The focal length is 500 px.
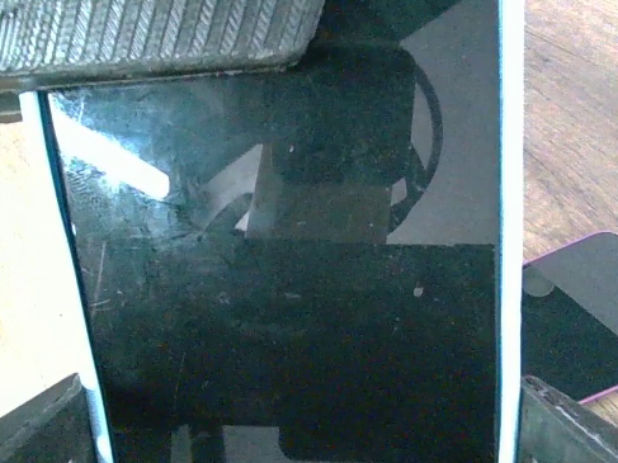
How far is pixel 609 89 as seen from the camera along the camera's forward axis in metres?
0.313

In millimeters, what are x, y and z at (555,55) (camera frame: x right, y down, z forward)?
(166, -119, 334)

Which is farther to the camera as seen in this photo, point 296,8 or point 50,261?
point 50,261

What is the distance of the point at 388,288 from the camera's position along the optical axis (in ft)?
0.264

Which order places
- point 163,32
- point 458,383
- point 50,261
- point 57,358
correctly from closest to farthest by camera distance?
1. point 163,32
2. point 458,383
3. point 57,358
4. point 50,261

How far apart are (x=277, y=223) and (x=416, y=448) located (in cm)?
4.6

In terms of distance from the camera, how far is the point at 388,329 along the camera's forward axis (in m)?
0.082

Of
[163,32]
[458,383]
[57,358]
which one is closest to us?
[163,32]

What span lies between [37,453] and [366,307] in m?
0.051

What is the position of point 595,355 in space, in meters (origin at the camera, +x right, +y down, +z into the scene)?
(0.137, 0.059, 0.238)

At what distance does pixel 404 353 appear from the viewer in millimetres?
82

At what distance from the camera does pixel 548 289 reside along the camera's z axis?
25.6 cm

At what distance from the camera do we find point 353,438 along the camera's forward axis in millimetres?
86

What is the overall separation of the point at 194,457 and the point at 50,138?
0.193ft

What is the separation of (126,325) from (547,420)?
0.216ft

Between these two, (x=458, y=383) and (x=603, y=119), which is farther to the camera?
(x=603, y=119)

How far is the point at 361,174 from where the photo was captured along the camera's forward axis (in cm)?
7.7

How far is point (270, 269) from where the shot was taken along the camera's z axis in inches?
3.12

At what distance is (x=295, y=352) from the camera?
83 millimetres

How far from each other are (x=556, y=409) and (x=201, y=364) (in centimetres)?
5.5

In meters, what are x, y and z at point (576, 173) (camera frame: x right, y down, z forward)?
(0.157, -0.034, 0.292)

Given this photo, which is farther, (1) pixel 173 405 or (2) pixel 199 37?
(1) pixel 173 405

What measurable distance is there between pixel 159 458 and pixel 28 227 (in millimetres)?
328
